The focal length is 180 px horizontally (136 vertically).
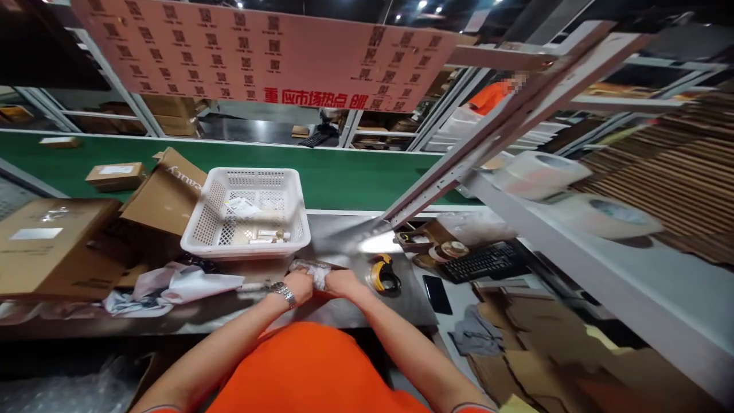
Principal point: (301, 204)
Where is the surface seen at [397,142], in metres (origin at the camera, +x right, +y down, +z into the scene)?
(0.869, -0.741, 1.629)

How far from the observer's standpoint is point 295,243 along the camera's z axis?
496 millimetres

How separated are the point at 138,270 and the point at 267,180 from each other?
0.537 m

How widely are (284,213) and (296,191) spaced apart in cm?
12.5

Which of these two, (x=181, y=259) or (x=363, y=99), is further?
(x=181, y=259)

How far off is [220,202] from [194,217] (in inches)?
6.60

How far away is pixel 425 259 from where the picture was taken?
0.834 meters

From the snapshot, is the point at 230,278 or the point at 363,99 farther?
the point at 230,278

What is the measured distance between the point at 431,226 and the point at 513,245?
2.005 feet

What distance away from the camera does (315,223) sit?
858mm

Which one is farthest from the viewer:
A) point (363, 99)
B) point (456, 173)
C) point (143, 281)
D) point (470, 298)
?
point (470, 298)

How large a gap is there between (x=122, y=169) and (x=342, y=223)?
1.234 meters

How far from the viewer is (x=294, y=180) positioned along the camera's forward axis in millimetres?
649

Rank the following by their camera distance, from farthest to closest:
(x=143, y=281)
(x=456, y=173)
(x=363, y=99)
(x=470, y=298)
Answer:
(x=470, y=298), (x=456, y=173), (x=143, y=281), (x=363, y=99)

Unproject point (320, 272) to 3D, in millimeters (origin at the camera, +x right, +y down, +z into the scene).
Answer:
(61, 282, 567)

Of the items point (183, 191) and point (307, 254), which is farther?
point (307, 254)

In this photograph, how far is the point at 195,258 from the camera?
1.737ft

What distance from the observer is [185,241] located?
1.418ft

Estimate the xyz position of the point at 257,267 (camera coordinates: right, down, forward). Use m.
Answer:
(-0.212, 0.404, 0.880)

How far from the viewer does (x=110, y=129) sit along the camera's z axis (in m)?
1.469

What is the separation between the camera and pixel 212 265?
54.6 centimetres

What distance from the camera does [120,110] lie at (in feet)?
4.450

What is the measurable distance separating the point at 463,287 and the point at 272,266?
0.866m
